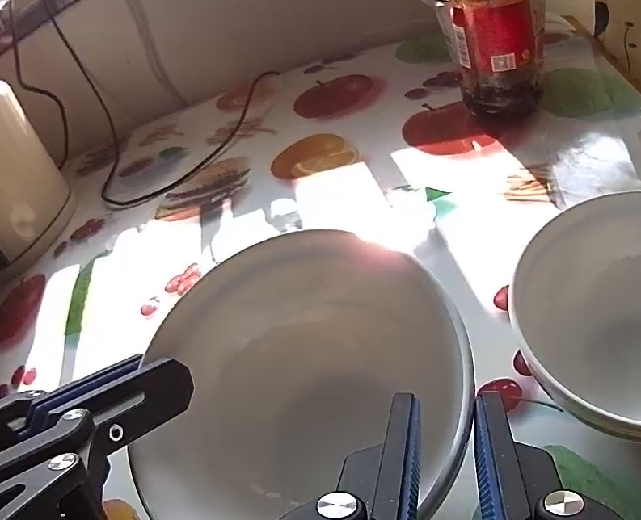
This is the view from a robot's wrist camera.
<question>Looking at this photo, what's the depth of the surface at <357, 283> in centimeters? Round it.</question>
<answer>Roughly 16 cm.</answer>
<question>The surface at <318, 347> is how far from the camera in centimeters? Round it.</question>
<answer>Roughly 17 cm.</answer>
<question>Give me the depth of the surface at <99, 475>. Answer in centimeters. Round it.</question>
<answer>Roughly 11 cm.</answer>
